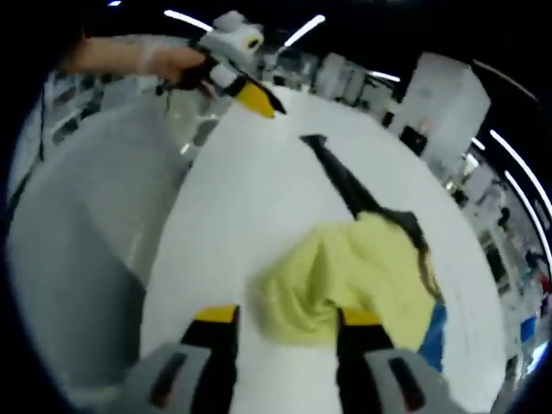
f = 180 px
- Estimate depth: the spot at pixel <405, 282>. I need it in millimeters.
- 221 millimetres.
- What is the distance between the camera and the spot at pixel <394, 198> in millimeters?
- 405 millimetres.
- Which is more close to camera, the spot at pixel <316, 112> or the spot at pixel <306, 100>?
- The spot at pixel <316, 112>.
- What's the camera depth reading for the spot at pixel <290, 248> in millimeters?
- 228 millimetres.
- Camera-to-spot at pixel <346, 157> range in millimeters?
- 471 millimetres.
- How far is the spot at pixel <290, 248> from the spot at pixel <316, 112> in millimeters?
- 810 millimetres.
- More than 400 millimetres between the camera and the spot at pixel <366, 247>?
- No.
